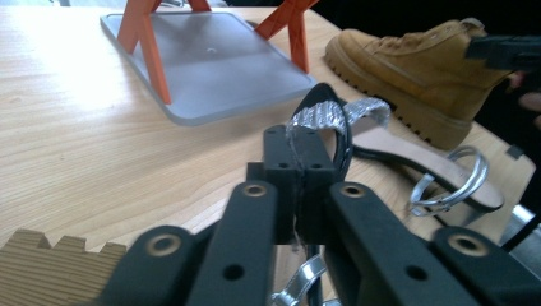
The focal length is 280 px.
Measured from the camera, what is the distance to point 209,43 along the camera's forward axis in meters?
0.432

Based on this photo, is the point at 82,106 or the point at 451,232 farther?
the point at 82,106

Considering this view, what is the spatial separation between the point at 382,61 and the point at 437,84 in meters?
0.088

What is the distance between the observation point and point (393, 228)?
6.2cm

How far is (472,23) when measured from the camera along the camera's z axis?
1.203 feet

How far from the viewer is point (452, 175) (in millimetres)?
302

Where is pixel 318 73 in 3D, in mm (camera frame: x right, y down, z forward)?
(84, -140, 486)

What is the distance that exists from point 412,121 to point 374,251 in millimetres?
435

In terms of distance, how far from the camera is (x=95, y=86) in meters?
0.312

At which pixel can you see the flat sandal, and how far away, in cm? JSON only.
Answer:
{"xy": [414, 158], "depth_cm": 32.6}

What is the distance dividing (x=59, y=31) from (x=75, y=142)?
206mm

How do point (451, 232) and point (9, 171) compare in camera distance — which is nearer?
point (451, 232)

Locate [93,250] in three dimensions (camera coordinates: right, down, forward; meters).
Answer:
(-0.128, 0.071, 0.199)

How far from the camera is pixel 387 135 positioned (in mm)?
374

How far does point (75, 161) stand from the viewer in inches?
9.56

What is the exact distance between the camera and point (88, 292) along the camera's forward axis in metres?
0.108

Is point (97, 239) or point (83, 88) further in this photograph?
point (83, 88)

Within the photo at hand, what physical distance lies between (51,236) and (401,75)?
455mm
